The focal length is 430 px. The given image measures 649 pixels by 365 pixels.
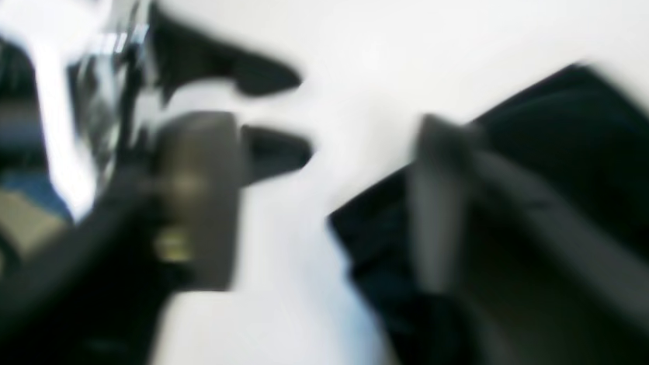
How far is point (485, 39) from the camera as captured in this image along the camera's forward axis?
9.72 inches

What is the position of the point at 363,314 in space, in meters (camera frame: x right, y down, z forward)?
(0.020, 0.068, 0.224)

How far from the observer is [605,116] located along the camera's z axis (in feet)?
0.647

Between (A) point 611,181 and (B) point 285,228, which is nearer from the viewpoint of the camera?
(A) point 611,181

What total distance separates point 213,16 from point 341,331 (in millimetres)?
296

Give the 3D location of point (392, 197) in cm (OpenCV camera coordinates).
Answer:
(3.8, 0.8, 23.6)

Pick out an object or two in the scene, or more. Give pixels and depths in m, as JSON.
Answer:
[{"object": "T-shirt", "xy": [611, 155], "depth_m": 0.182}]

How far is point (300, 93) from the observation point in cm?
30.3

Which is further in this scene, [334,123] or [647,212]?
[334,123]

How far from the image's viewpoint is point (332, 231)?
248 mm

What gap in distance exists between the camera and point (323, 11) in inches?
12.55

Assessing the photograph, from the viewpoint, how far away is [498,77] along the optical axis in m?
0.235

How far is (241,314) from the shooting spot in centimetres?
26.0

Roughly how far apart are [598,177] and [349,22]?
19.6cm

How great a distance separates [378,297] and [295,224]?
70 mm

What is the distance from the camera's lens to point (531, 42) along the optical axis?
0.232 m
